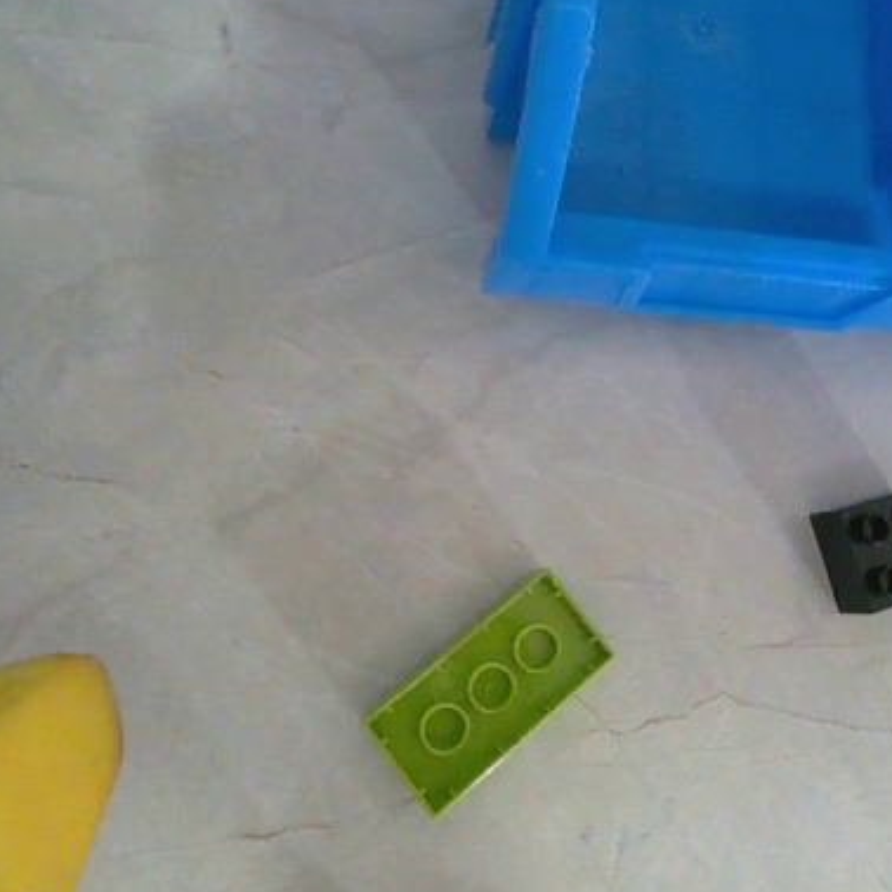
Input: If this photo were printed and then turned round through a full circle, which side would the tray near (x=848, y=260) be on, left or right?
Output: Right.
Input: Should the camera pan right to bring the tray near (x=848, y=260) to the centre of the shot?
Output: Yes.
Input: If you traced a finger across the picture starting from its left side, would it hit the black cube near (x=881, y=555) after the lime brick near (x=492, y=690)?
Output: Yes.
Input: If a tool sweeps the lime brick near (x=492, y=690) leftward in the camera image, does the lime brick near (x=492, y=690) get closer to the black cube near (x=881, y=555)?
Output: No.
